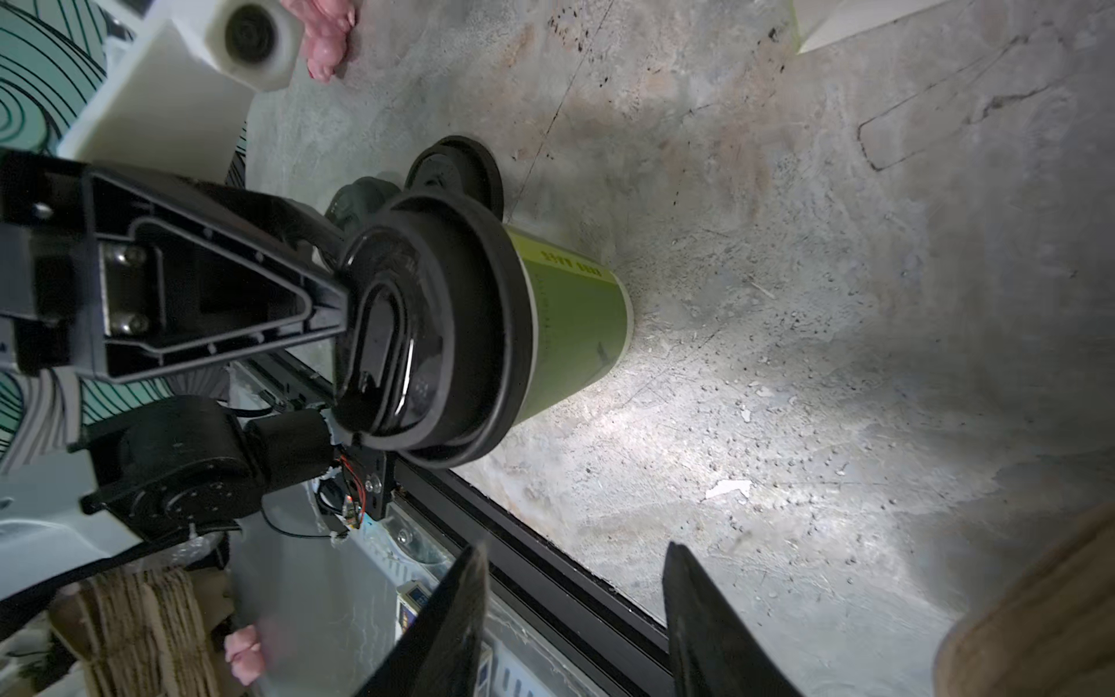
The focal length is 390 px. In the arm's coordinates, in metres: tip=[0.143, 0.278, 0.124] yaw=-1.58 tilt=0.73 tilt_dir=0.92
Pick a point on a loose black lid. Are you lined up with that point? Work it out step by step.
Loose black lid: at (458, 175)
Where the gripper would land if lowered straight down: (709, 442)
Error right in the picture: about -0.149 m
Error up in the picture: about 0.141 m
Picture right, in the arm's axes = (cos(yaw), sin(yaw)) = (cos(-1.58), sin(-1.58)) = (-0.009, -1.000)
Picture up, in the arm's axes = (-sin(yaw), cos(yaw)) = (1.000, -0.009)
Move = error right * picture right + error up * picture up = -0.149 * (-0.009, -1.000) + 0.141 * (1.000, -0.009) = (0.142, 0.148) m
Goal = tip + move = (0.143, 0.278) + (0.142, 0.148) = (0.285, 0.426) m
Distance to move = sqrt(0.142^2 + 0.148^2) = 0.205 m
Lined up (within 0.02 m)? 0.205 >= 0.02, so no
